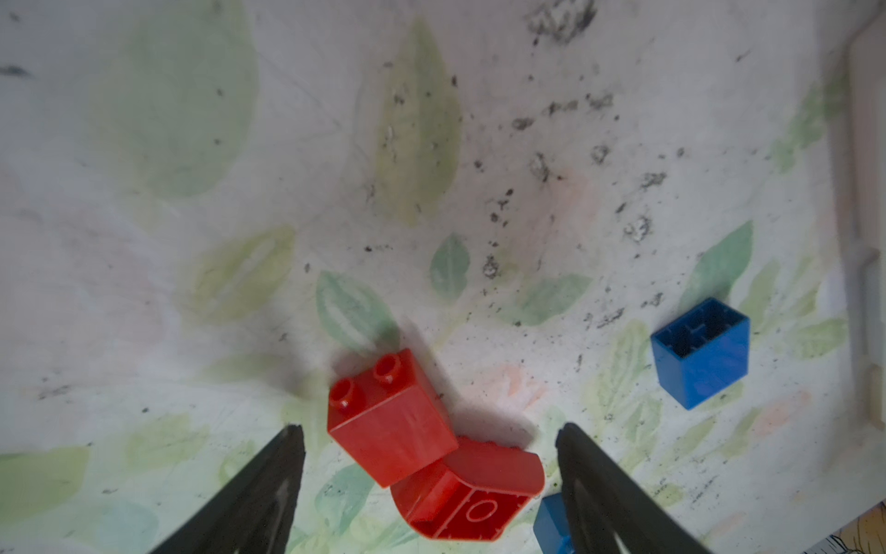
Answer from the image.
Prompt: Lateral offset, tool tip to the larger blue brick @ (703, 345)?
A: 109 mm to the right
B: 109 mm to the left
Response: A

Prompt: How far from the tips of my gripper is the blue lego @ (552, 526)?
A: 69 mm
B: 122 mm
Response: B

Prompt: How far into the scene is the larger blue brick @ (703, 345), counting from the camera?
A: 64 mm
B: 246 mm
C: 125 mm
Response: C

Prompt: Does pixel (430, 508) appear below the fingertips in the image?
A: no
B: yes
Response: B

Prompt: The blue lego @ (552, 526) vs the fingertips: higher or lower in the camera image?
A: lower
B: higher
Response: A

